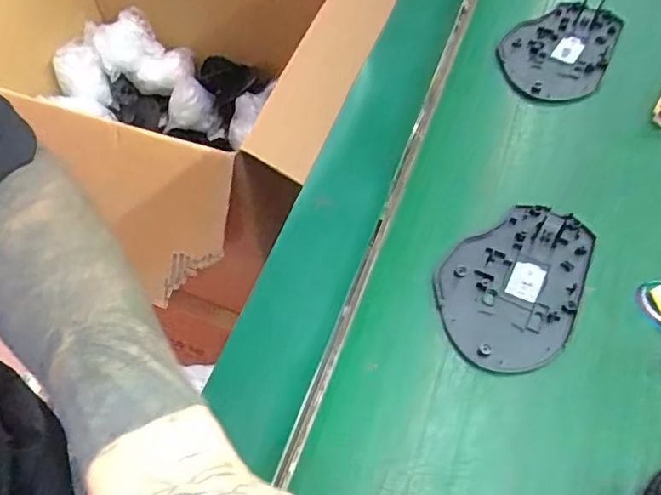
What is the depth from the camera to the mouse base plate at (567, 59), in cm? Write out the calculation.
Edge pixels: (495, 50), (613, 50)
Physical size across the line of sight ≈ 8.5 cm
Size in pixels = 613 - 495 = 118 px
Focal length ≈ 560 px
Depth = focal length × physical size / size in pixels = 560 × 8.5 / 118 = 40.3 cm
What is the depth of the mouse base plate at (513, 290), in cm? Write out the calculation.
Edge pixels: (514, 206), (513, 375)
Physical size across the line of sight ≈ 9.3 cm
Size in pixels = √((514 - 513)² + (375 - 206)²) = 169 px
Depth = focal length × physical size / size in pixels = 560 × 9.3 / 169 = 30.8 cm
